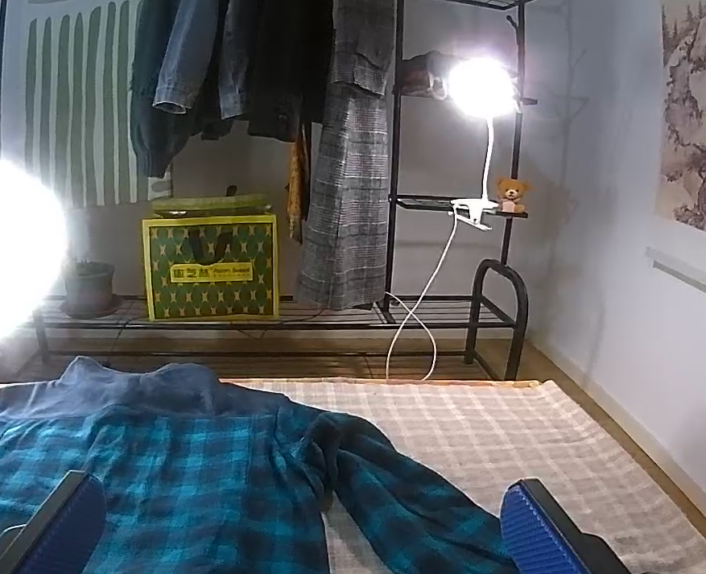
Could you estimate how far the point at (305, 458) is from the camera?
0.51 meters

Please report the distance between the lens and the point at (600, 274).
1.46 meters

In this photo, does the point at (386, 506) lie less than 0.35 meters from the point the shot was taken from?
no

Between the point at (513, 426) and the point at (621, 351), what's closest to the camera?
the point at (513, 426)

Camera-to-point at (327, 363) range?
1.47 meters

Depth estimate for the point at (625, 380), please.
1.30 meters

